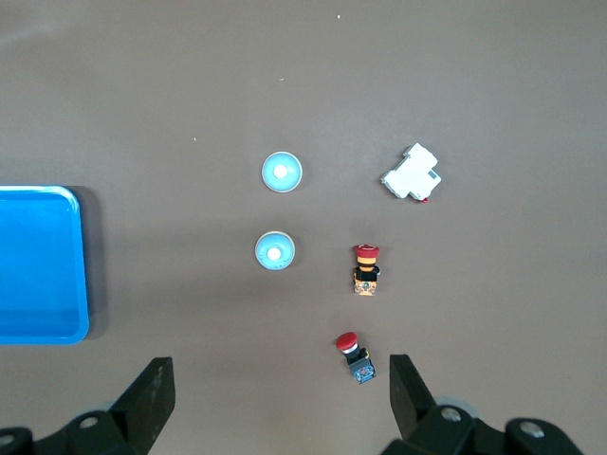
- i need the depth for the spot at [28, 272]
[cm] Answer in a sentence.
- Looking through the camera, the spot at [28, 272] is about 61.8 cm away.
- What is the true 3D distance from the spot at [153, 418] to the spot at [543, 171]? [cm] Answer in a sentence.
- The spot at [543, 171] lies at a distance from the spot at [153, 418] of about 64.5 cm.
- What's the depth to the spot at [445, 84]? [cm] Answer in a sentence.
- Judging by eye, the spot at [445, 84] is 56.8 cm from the camera.
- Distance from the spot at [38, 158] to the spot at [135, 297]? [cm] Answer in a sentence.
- The direct distance between the spot at [135, 297] and the spot at [38, 158] works out to 27.7 cm.
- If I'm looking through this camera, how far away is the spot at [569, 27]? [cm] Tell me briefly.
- The depth of the spot at [569, 27] is 55.2 cm.
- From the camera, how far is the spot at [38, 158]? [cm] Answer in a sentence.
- Seen from the camera, the spot at [38, 158] lies at a depth of 59.8 cm.
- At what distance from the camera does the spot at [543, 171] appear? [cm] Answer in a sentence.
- Relative to the camera, the spot at [543, 171] sits at a depth of 58.0 cm.
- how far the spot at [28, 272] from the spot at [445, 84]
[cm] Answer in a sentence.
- The 3D distance between the spot at [28, 272] and the spot at [445, 84] comes to 75.2 cm.
